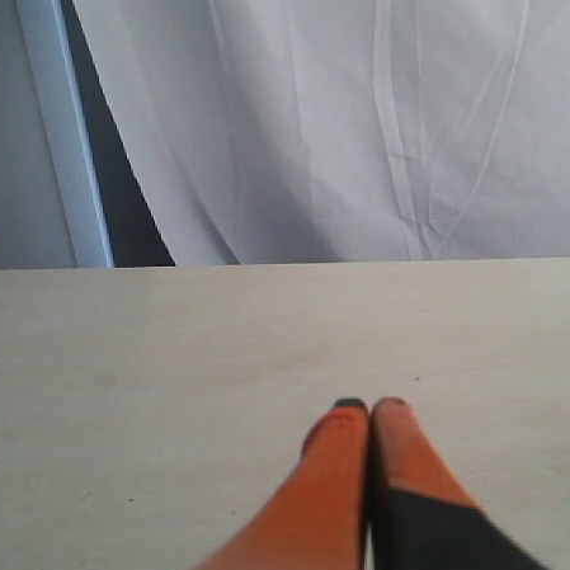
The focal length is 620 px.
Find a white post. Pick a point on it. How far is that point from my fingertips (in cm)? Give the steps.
Where the fingertips would meet: pixel (375, 442), depth ≈ 12.0 cm
White post: pixel (65, 141), depth ≈ 96.2 cm
Ahead = object depth - fingertip depth = 96.2 - 12.0 = 84.2 cm
Right of the fingertips ≈ -46.2 cm
Down from the fingertips ≈ -23.8 cm
Distance = √(ahead² + right² + down²) = √(84.2² + (-46.2)² + (-23.8)²) = 98.9 cm
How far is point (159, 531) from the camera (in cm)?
36.3
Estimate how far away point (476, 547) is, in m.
0.07
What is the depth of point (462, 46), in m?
0.73
